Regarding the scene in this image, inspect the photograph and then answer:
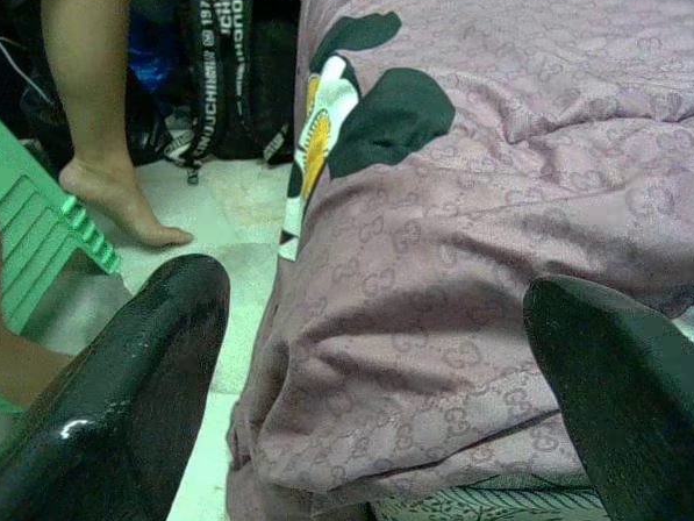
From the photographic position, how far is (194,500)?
1.986 feet

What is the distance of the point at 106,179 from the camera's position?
0.82 meters

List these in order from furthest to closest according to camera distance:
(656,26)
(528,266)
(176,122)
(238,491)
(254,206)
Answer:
(176,122)
(254,206)
(238,491)
(656,26)
(528,266)

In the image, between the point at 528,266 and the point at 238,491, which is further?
the point at 238,491

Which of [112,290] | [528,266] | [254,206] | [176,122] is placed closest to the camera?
[528,266]

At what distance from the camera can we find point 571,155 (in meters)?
0.26

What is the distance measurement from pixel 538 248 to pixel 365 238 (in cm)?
8.4

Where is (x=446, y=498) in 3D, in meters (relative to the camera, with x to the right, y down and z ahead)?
(0.050, 0.120, 0.236)

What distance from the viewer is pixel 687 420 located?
57 millimetres

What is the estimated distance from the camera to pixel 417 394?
0.648 ft

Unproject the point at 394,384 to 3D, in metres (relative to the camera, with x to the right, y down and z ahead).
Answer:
(0.020, 0.053, 0.202)

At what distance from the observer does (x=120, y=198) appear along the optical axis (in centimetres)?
83.7

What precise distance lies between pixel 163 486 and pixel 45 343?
33.96 inches

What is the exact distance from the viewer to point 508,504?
23.0 cm

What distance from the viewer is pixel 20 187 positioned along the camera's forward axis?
2.307 feet

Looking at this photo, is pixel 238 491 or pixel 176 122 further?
pixel 176 122

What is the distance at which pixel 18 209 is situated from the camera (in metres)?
0.69

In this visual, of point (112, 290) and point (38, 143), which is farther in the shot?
point (38, 143)

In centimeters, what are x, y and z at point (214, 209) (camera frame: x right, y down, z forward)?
(-28.0, -10.6, 99.1)

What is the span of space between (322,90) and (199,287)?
34.5cm

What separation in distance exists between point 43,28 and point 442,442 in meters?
0.82

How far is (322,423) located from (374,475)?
3.5cm

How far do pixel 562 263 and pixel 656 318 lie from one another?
0.11 m
